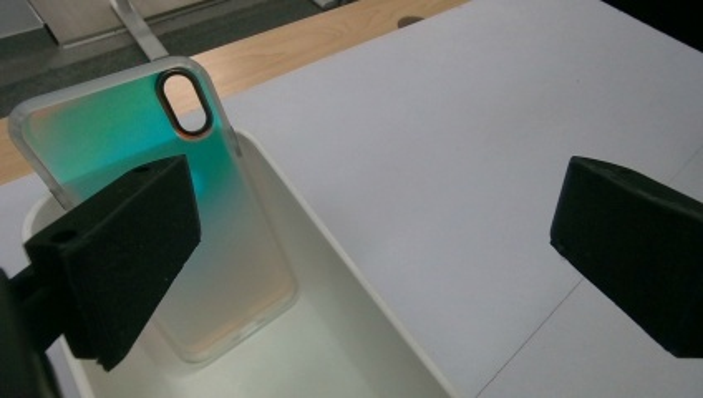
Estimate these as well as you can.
Input: Work out which of pixel 68,78 and pixel 665,203 is closer to the camera.
Output: pixel 665,203
Input: what depth is the white bin at 349,274 at
Output: about 144 mm
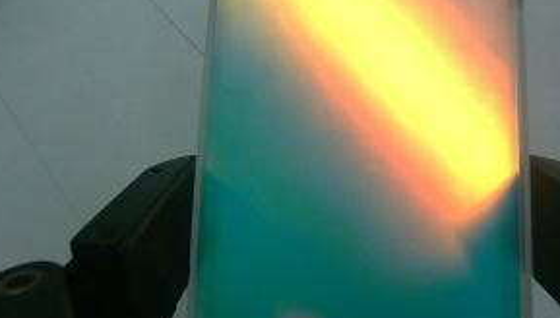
Input: Work out which of pixel 53,78 and the iridescent phone case at 359,171 is closer to the camera.
Output: the iridescent phone case at 359,171
Input: what depth is pixel 471,185 at
Output: about 77 mm
